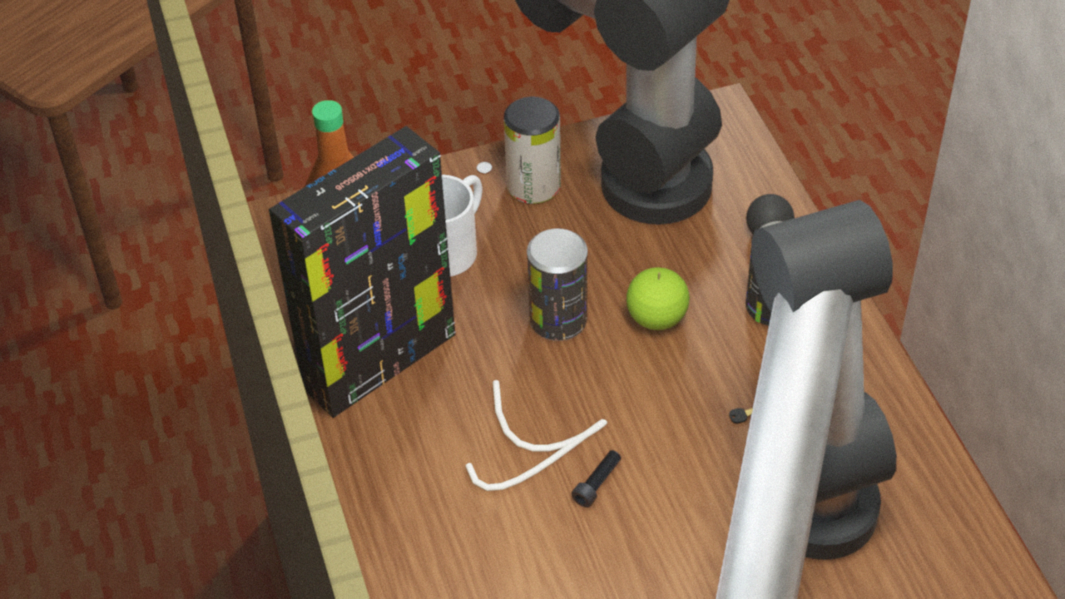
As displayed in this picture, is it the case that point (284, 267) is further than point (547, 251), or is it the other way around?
point (547, 251)

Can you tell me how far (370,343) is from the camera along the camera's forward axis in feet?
6.226

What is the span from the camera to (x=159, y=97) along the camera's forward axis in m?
3.267

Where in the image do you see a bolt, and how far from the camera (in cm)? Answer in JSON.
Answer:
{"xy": [595, 480], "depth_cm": 184.5}

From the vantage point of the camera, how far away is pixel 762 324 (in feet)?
6.585

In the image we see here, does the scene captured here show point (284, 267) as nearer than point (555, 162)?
Yes

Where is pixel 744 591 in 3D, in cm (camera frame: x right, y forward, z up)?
(18.8, 156.3, -25.8)

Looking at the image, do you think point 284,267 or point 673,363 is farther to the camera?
point 673,363

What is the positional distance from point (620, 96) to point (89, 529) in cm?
124.9

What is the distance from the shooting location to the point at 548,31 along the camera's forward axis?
2.246m

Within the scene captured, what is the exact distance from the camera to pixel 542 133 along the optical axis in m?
2.052

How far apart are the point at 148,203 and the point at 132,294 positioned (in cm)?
21.4

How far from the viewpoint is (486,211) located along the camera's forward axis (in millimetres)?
2135

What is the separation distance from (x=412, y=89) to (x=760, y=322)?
141.7 centimetres

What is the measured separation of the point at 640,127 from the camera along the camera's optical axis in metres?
2.018

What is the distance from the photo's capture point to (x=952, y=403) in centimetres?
270.5

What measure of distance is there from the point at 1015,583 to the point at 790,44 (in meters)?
1.732

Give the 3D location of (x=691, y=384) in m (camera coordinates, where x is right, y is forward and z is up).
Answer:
(0.176, 1.951, -0.094)
